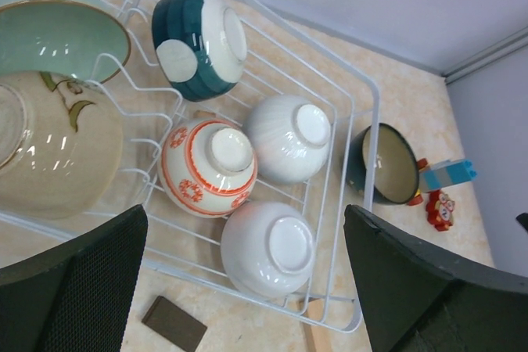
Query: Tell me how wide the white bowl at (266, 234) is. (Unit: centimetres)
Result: 9.8 centimetres
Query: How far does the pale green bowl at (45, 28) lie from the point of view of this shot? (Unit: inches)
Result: 11.2 inches
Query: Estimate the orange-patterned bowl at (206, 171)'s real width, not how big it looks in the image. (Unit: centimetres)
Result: 10.0 centimetres
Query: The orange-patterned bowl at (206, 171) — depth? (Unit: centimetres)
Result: 32.6 centimetres
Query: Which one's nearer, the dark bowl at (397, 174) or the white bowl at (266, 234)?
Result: the white bowl
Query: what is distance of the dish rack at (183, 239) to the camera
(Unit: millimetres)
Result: 372 millimetres
